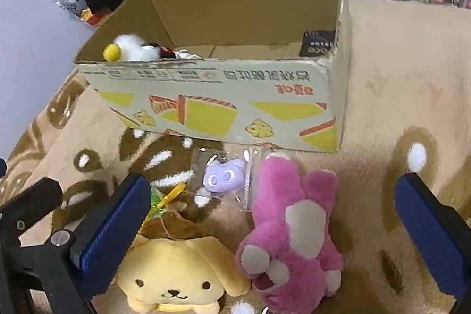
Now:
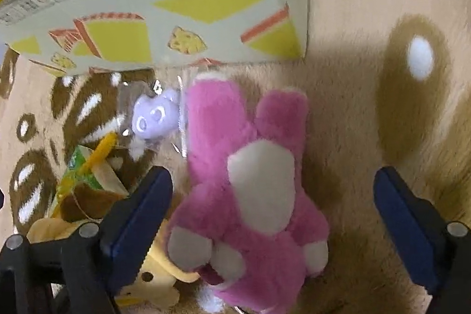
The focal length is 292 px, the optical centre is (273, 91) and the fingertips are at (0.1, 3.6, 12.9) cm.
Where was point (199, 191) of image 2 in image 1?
[265, 226]
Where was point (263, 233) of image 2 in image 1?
[303, 256]
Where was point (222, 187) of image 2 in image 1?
[281, 225]
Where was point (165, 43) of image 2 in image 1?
[244, 127]
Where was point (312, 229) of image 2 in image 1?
[332, 261]
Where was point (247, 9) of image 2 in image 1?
[310, 117]
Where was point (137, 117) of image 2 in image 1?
[209, 175]
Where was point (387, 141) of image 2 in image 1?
[387, 211]
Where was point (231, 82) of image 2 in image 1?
[292, 161]
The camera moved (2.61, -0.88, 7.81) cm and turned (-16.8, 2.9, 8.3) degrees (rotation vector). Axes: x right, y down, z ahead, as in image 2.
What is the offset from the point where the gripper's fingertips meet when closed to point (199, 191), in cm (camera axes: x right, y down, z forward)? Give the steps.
In image 1: (265, 226)
Lens distortion: too large to triangulate
Depth by eye ≈ 11.6 cm
Right of the camera ≈ -3.1 cm
Down from the camera ≈ 4.2 cm
From the fingertips = (right, down, depth) - fingertips = (-3.1, 4.2, 11.6) - (0.1, 3.6, 12.9) = (-3.2, 0.6, -1.3) cm
Between the fingers? maybe
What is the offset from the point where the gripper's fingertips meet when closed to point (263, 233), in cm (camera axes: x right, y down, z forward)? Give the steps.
In image 1: (303, 256)
Lens distortion: too large to triangulate
Depth by eye ≈ 11.4 cm
Right of the camera ≈ -0.4 cm
Down from the camera ≈ 6.0 cm
From the fingertips = (right, down, depth) - fingertips = (-0.4, 6.0, 11.4) - (0.1, 3.6, 12.9) = (-0.5, 2.4, -1.5) cm
Between the fingers? no
